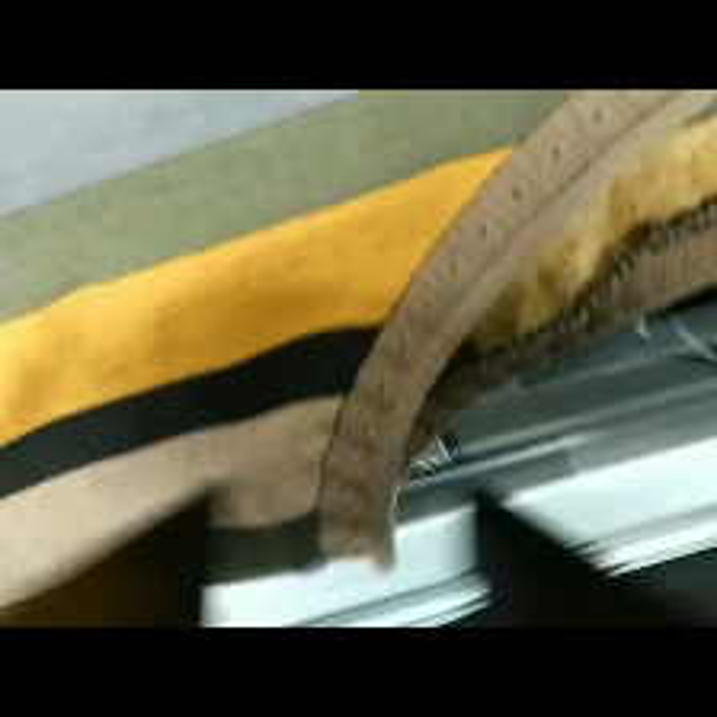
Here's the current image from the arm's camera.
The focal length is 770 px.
How far from the camera would you say the spot at [600, 526] is? Use cm. Roughly is fine.

It's roughly 24 cm from the lens.

How far away from the viewer does the spot at [388, 587] sit? Use cm. Roughly is fine.

It's roughly 23 cm from the lens.

Distance of the spot at [360, 606] from the lens? Use cm. Roughly is fine.

The spot at [360, 606] sits about 24 cm away.

